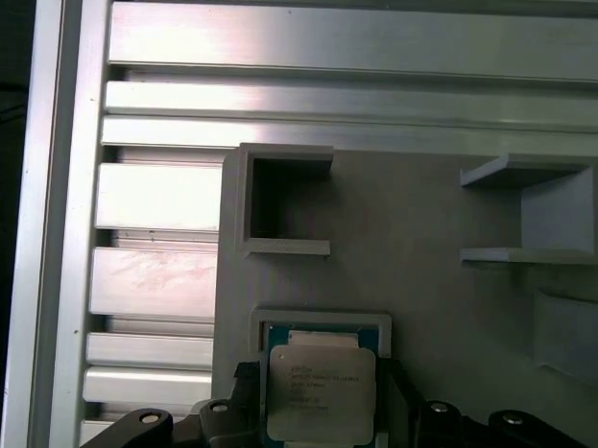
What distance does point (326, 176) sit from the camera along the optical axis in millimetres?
162

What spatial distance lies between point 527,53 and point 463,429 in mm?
172

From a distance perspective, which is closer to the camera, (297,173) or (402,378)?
(402,378)

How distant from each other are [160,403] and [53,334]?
6.0 centimetres

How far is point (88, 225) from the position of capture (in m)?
0.18

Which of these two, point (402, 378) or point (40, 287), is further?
point (40, 287)

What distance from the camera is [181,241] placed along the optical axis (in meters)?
0.18

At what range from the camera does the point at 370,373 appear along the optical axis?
145mm

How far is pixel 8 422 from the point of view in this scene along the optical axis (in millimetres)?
172

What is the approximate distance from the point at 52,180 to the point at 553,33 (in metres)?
0.25

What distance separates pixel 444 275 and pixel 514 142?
0.07m

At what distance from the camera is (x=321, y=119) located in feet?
0.59

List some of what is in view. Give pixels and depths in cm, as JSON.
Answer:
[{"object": "cpu", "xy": [316, 391], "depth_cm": 14.5}]

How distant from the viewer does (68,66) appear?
0.18 m

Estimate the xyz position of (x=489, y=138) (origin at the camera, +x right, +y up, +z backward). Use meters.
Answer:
(0.090, 0.040, -0.180)

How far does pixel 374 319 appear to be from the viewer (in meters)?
0.16

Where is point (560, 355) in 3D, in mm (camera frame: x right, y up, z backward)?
(106, -54, -153)

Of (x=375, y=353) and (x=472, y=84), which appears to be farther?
(x=472, y=84)
